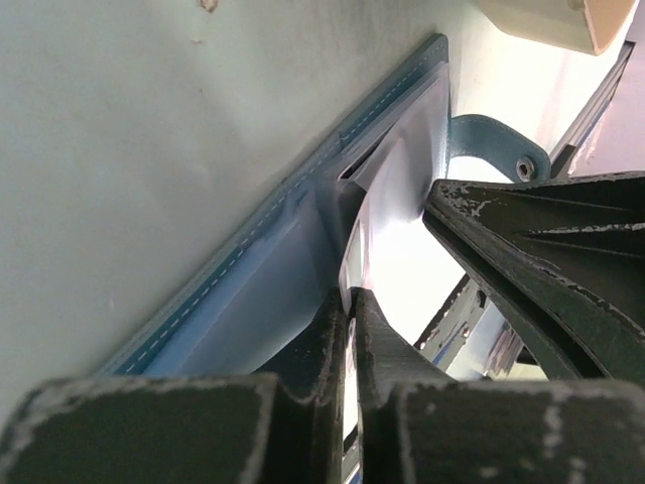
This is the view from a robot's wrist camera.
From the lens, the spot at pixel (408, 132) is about 146 mm away.
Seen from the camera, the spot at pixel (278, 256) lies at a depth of 118 mm.
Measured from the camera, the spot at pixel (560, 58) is 281 mm away.
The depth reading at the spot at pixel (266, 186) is 109 mm.
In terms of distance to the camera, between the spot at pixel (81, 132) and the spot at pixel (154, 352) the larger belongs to the spot at pixel (154, 352).
